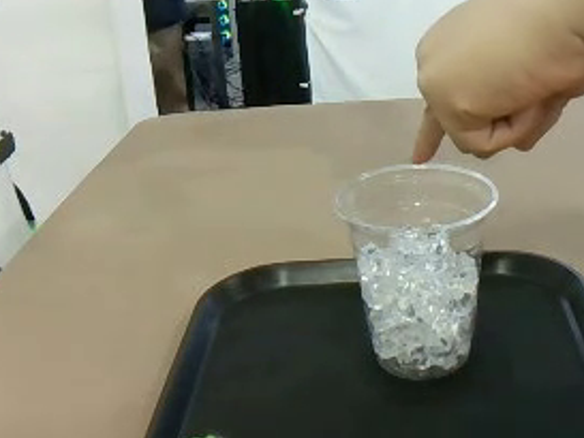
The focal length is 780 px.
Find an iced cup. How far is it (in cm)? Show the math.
Position in the image: (394, 195)
Edges: (417, 165), (417, 377)
Apparent size = 377 - 165 = 212 px
Real size ≈ 11.8 cm
Distance = focal length * real size / apparent size = 780 * 11.8 / 212 = 43.4 cm
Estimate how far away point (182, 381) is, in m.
0.430
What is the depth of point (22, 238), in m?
0.877
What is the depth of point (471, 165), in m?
0.725
